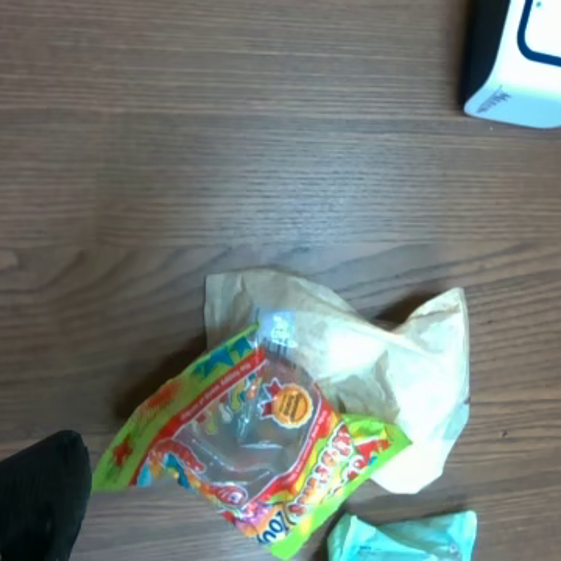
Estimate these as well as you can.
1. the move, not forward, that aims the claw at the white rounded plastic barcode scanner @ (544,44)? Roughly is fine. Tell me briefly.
Adjust 0.13 m right and 0.07 m up.
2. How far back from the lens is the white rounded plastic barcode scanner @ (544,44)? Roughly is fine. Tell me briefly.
I'd say 0.33 m.
